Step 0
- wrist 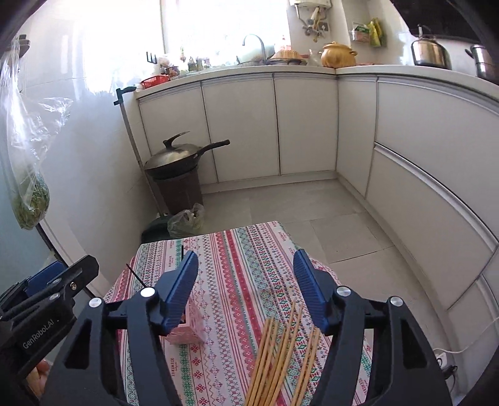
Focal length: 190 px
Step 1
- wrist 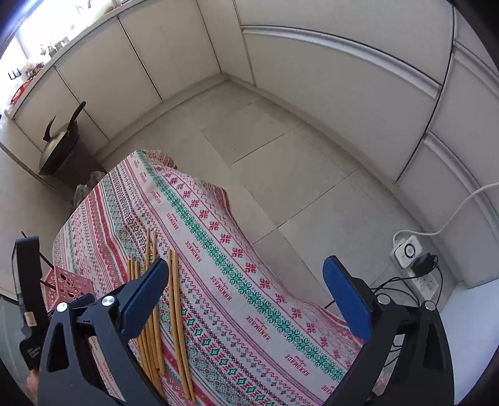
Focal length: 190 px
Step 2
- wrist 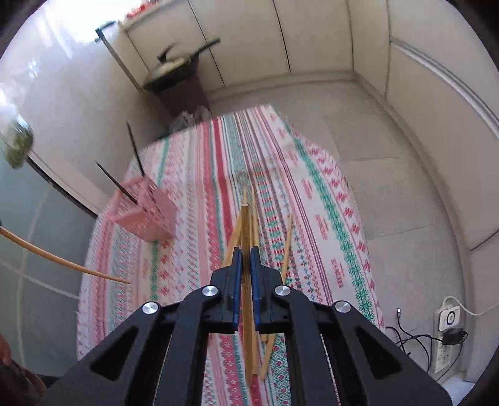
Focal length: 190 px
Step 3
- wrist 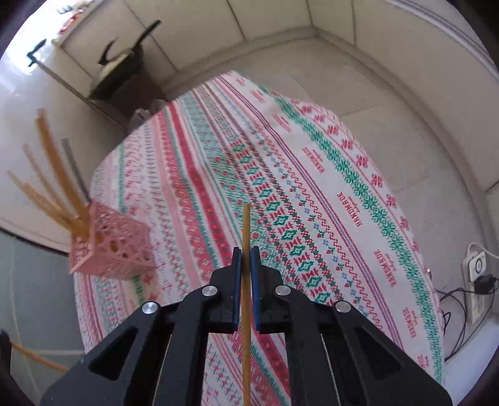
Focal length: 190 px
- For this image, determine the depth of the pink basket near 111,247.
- approx. 174mm
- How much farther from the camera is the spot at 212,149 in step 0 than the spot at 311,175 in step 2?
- 815mm
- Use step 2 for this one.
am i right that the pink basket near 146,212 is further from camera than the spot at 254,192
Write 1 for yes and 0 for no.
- 0
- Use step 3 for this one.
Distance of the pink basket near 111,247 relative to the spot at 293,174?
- approx. 223mm
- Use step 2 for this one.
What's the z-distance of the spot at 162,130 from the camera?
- approx. 1024mm
